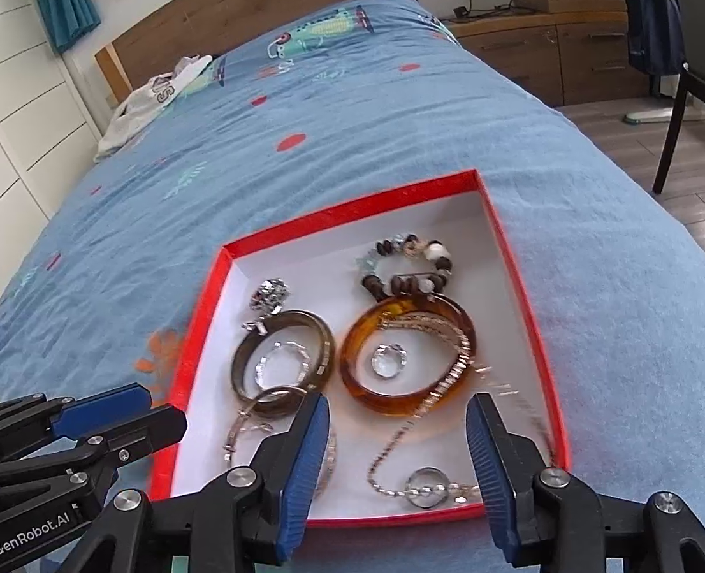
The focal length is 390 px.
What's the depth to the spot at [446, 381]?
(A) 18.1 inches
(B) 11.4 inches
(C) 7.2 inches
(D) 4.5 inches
C
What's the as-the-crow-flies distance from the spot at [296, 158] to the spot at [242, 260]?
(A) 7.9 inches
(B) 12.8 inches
A
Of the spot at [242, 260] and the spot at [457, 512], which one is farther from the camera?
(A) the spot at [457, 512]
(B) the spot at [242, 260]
B
